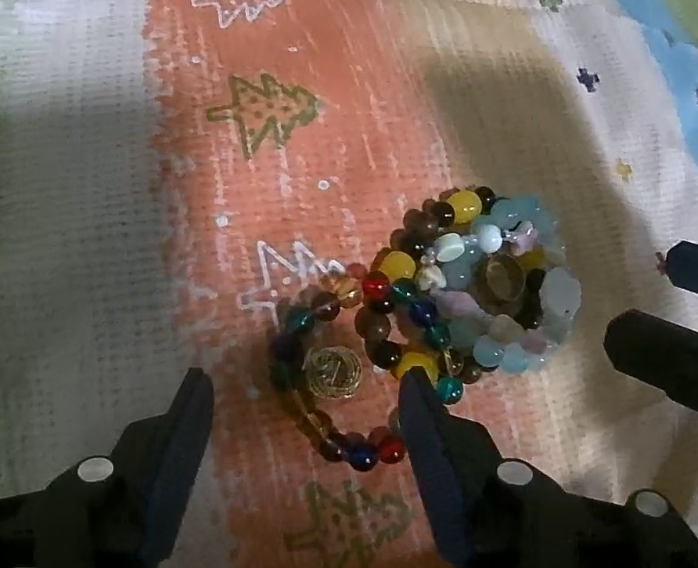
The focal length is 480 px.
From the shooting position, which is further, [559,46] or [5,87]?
[559,46]

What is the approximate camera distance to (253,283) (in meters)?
0.156

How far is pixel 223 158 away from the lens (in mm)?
163

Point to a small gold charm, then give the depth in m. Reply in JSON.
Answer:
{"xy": [334, 371], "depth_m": 0.155}

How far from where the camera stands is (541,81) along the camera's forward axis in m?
0.223

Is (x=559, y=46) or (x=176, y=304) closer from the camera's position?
(x=176, y=304)

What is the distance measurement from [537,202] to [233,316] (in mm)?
128

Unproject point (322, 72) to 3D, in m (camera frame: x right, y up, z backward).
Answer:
(-0.010, 0.087, -0.185)

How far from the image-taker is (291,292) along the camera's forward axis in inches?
6.24

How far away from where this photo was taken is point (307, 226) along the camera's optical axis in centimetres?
16.6

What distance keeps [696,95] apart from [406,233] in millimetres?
292

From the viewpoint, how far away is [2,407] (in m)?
0.121

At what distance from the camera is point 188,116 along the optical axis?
0.164 meters

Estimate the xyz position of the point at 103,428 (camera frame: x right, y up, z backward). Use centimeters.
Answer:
(-7.4, -4.6, -12.9)

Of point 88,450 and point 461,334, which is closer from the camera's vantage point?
point 88,450

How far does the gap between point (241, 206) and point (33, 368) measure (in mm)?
90

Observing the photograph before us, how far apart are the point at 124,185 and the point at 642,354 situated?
6.72 inches

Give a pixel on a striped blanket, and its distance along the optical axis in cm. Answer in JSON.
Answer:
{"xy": [1, 233], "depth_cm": 13.4}

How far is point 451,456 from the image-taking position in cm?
8.7
